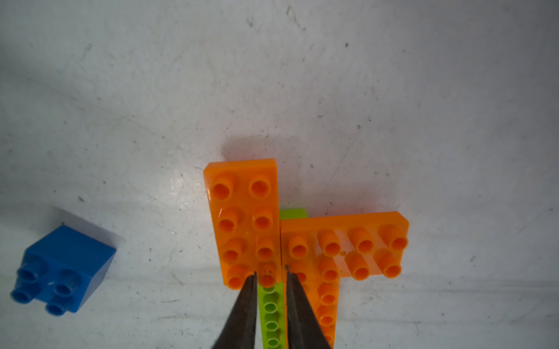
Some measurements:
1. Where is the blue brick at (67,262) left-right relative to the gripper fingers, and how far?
Estimate: 107 millimeters left.
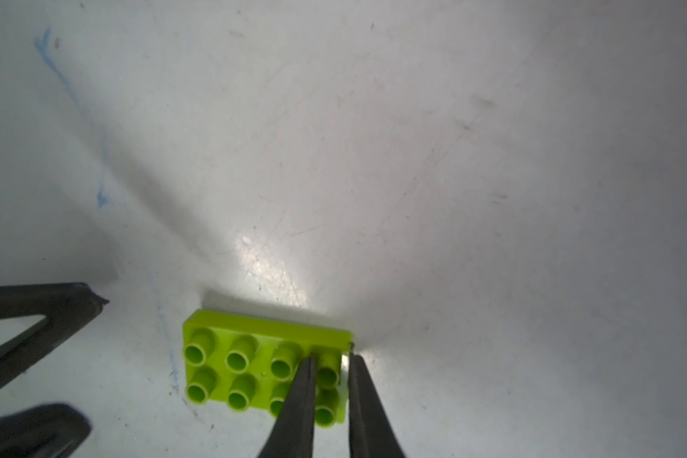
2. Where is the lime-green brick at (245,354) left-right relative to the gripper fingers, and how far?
Estimate: 32 millimeters left.
